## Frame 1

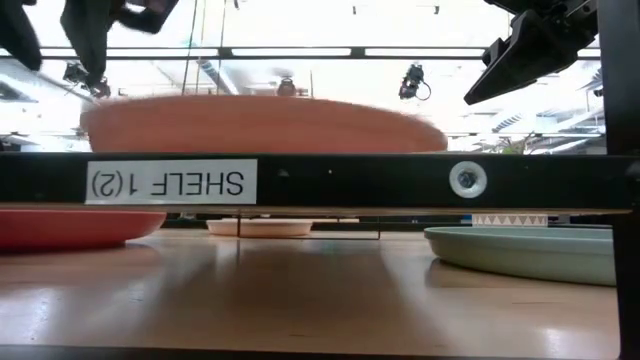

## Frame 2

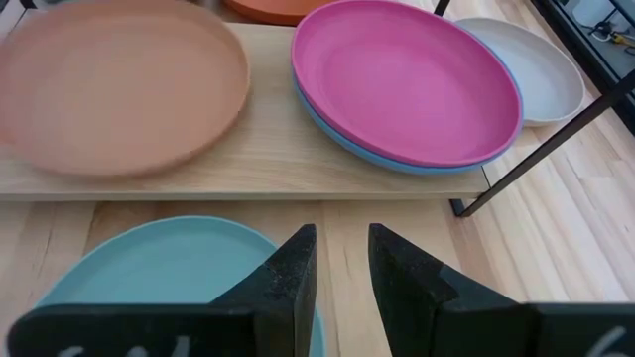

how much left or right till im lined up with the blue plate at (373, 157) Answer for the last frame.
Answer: It comes to 29 mm to the right.
